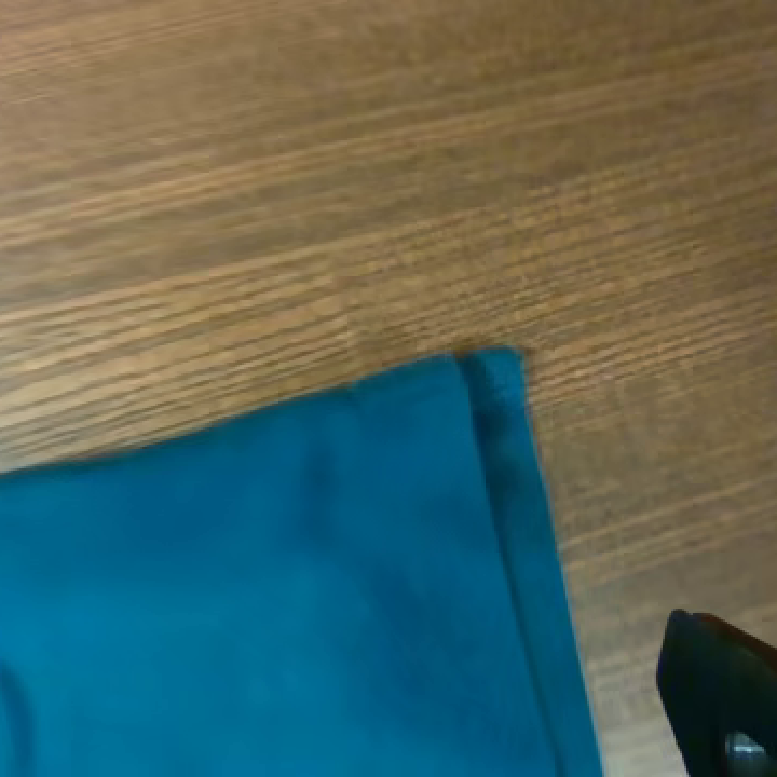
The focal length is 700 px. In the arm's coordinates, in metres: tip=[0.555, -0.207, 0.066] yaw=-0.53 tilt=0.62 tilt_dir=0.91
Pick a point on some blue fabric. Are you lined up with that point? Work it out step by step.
Blue fabric: at (268, 585)
Where the gripper would land, going straight down: (313, 588)
Error right in the picture ≈ -0.010 m
Error up in the picture ≈ 0.000 m
Picture right, in the arm's axes = (cos(yaw), sin(yaw)) = (cos(-0.53), sin(-0.53)) = (0.863, -0.506)
Picture up, in the arm's axes = (-sin(yaw), cos(yaw)) = (0.506, 0.863)
Move = error right × picture right + error up × picture up = -0.010 × (0.863, -0.506) + 0.000 × (0.506, 0.863) = (-0.009, 0.005) m
Target = tip + move = (0.555, -0.207) + (-0.009, 0.005) = (0.546, -0.202) m
Distance to move = √((-0.009)² + 0.005²) = 0.010 m
Lined up (within 0.02 m)? 0.010 < 0.02, so yes
